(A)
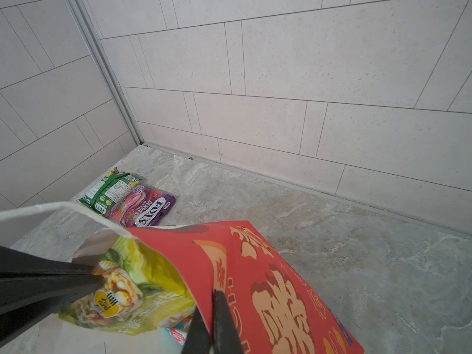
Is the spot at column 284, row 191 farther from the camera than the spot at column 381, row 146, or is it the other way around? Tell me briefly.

The spot at column 284, row 191 is further away.

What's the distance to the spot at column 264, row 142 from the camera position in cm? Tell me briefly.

Looks like 54 centimeters.

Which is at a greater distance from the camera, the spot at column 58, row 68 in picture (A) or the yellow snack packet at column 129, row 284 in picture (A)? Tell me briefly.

The spot at column 58, row 68 in picture (A) is the farther one.

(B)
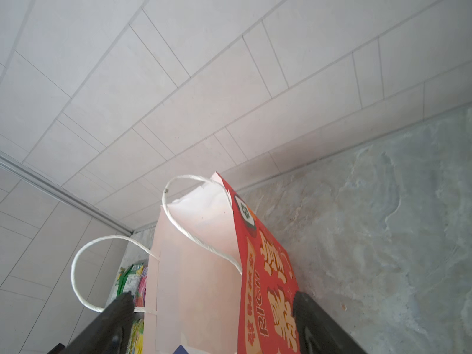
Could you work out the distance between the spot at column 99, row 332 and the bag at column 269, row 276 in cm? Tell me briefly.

Around 23 centimeters, point to point.

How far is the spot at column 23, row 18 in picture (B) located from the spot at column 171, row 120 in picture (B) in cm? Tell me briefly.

It comes to 32 centimeters.

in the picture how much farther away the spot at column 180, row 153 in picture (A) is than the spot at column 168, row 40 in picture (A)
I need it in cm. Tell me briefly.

My estimate is 21 centimeters.

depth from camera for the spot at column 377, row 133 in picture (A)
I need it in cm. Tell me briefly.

41 centimeters from the camera.

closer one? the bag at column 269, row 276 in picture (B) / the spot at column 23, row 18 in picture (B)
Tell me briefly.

Closer: the bag at column 269, row 276 in picture (B)

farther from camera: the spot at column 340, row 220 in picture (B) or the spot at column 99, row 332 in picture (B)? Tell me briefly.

The spot at column 340, row 220 in picture (B) is deeper.

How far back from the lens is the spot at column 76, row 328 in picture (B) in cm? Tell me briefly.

Somewhere near 62 centimeters.

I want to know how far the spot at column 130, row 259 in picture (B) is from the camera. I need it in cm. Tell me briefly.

Somewhere near 75 centimeters.

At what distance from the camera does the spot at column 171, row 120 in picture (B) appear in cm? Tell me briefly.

It's about 50 centimeters away.

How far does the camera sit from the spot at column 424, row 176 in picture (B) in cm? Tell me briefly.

Approximately 41 centimeters.

